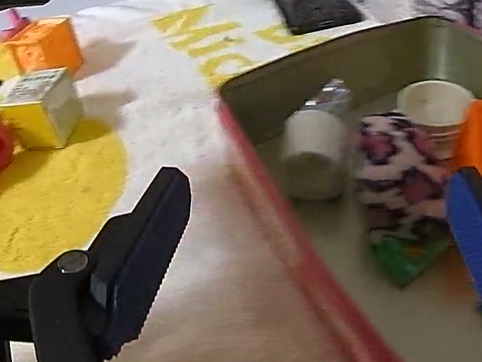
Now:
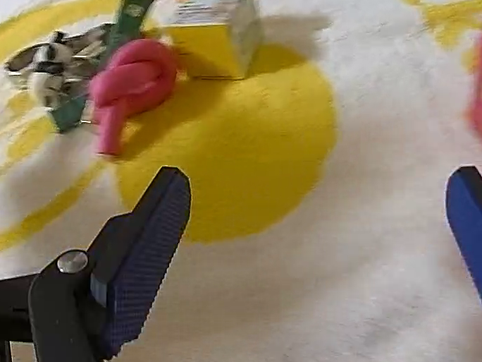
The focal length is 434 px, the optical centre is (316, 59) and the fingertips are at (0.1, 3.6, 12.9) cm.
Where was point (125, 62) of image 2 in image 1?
out of view
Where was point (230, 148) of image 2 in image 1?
[46, 202]
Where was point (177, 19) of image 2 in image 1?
[9, 99]
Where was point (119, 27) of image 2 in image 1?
out of view
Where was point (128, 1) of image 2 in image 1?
out of view
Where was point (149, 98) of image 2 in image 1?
out of view
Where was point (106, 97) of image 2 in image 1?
out of view
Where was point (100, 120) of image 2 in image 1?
out of view
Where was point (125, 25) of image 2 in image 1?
out of view
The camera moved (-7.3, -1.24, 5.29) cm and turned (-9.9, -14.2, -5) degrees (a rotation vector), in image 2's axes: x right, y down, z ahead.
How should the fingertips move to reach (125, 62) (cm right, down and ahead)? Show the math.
Same point in image 1: out of view, so can't triangulate
Depth by eye ≈ 24.6 cm
Right of the camera ≈ -11.6 cm
Down from the camera ≈ 0.2 cm
Offset = (right, down, depth) - fingertips = (-11.6, 0.2, 24.6) - (0.1, 3.6, 12.9) = (-11.7, -3.4, 11.7) cm
If I closed now, would that point be between the fingertips? no
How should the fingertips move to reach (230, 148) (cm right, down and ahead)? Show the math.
Same point in image 1: (46, 202)
Lens distortion: too large to triangulate
Depth by eye ≈ 23.4 cm
Right of the camera = (x - centre x) × depth / focal length = (230 - 316) × 23.4 / 434 = -4.6 cm
Down from the camera = (y - centre y) × depth / focal length = (148 - 59) × 23.4 / 434 = 4.8 cm
Offset = (right, down, depth) - fingertips = (-4.6, 4.8, 23.4) - (0.1, 3.6, 12.9) = (-4.7, 1.2, 10.5) cm
If I closed now, would that point be between the fingertips? no
